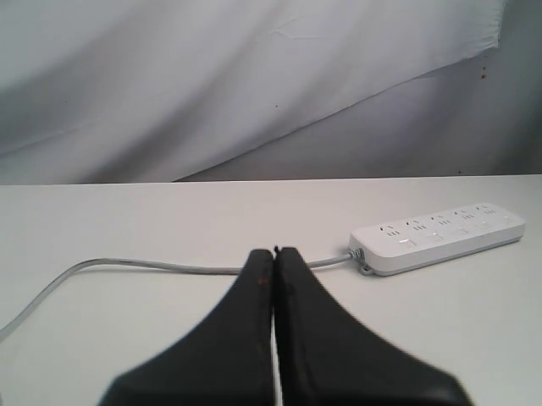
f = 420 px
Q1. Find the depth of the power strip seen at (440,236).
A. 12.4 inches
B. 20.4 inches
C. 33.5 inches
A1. B

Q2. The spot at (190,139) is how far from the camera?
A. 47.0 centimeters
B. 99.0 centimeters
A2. B

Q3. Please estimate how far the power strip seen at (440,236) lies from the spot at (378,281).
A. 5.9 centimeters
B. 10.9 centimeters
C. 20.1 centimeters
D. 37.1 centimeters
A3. B

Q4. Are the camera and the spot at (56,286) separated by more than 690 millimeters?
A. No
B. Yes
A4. A

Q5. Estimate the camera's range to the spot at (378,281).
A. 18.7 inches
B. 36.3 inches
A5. A

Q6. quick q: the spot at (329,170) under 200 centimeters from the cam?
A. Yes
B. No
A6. A

